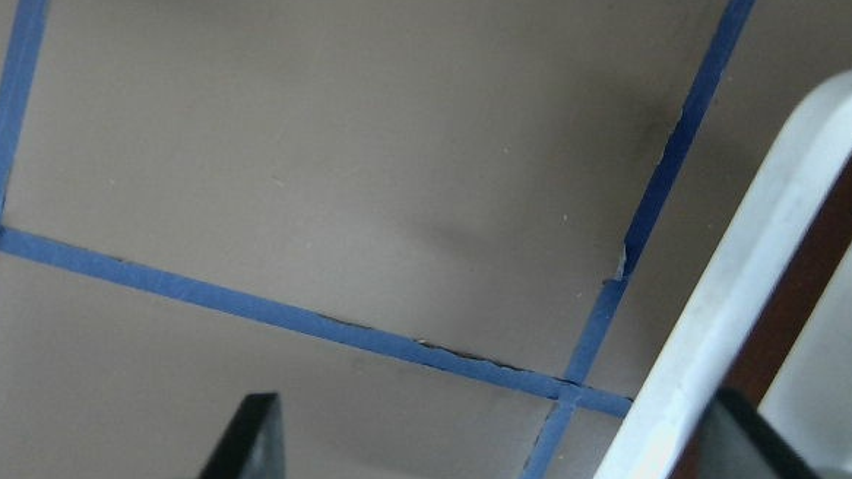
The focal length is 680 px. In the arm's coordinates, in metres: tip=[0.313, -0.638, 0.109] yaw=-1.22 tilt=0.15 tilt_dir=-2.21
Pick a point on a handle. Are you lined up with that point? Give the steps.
Handle: at (753, 286)
Where the gripper would land: (440, 242)
Error right in the picture ≈ 0.059 m
Error up in the picture ≈ 0.031 m, ignoring height (the point only appears below the landing spot because of the viewpoint)
Picture right, in the arm's axes = (cos(yaw), sin(yaw)) = (cos(-1.22), sin(-1.22)) = (0.344, -0.939)
Picture up, in the arm's axes = (-sin(yaw), cos(yaw)) = (0.939, 0.344)
Move = error right * picture right + error up * picture up = 0.059 * (0.344, -0.939) + 0.031 * (0.939, 0.344) = (0.049, -0.045) m
Target = tip + move = (0.313, -0.638) + (0.049, -0.045) = (0.362, -0.683) m
Distance to move = sqrt(0.049^2 + (-0.045)^2) = 0.067 m
Lined up (within 0.02 m)? 0.067 >= 0.02, so no
